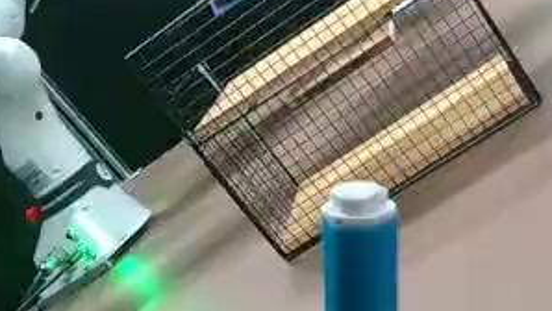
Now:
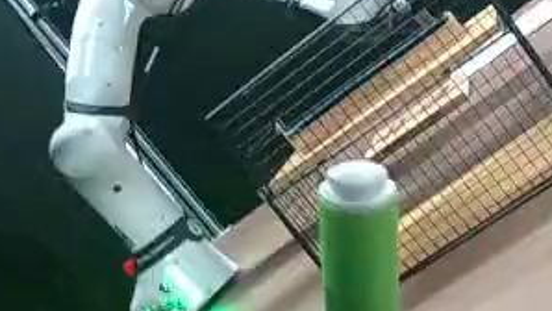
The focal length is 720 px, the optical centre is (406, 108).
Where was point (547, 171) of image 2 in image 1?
[488, 119]
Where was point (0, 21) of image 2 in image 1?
out of view
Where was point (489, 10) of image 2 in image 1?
out of view
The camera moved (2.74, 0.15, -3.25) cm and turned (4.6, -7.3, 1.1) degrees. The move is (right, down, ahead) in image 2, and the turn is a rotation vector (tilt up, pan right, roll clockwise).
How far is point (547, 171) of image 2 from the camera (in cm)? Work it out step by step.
Match in image 1: (488, 119)
Lens distortion: small
Without the rotation = (488, 119) rotated by (-4.6, 7.3, -1.1) degrees = (584, 175)
Shift in x = 584 - 547 = 37 px
Pixels from centre = 584 - 406 = 178 px
Depth = (focal length * move right - pixels from centre * move ahead) / shift = (720 * 2.74 - 178 * (-3.25)) / 37 = (1972.8 - (-578.5)) / 37 = 2551.3 / 37 = 69.0 cm
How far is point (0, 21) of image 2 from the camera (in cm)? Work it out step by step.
Match in image 1: out of view, so can't triangulate
Depth: about 155.2 cm
